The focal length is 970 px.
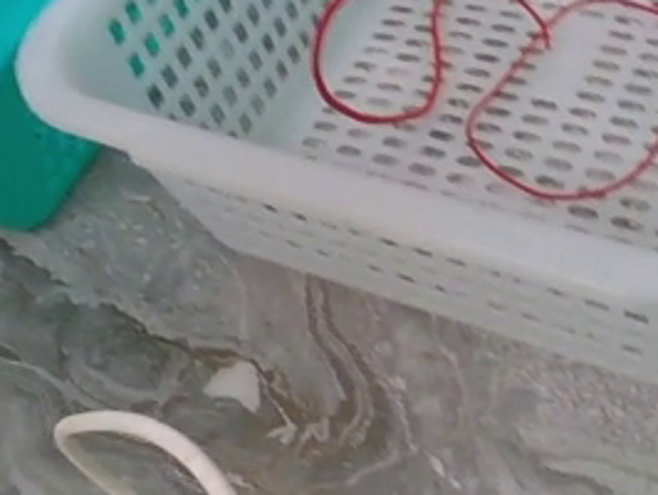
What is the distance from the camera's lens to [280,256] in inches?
13.54

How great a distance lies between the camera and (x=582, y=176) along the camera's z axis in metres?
0.366

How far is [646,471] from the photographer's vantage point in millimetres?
298

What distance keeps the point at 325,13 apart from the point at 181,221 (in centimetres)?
10.9

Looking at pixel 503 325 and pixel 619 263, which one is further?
pixel 503 325

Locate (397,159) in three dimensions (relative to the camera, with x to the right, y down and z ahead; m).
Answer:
(0.026, -0.034, 0.385)

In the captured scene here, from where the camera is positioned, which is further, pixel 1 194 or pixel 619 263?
pixel 1 194

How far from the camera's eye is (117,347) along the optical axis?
0.356m

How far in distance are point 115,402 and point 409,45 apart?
19.9 centimetres

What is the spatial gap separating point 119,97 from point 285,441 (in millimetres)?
127

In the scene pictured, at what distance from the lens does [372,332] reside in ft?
1.131

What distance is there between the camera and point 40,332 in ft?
1.197

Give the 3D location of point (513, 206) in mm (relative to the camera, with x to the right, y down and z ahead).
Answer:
(67, -14, 361)

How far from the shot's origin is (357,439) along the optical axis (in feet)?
1.046

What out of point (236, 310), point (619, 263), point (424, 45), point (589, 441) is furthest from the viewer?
point (424, 45)

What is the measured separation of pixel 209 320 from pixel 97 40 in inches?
4.23

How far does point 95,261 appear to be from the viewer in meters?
0.383

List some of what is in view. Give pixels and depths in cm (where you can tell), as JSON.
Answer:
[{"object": "red cable", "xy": [575, 77]}, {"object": "white basket", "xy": [476, 261], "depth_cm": 23.1}]
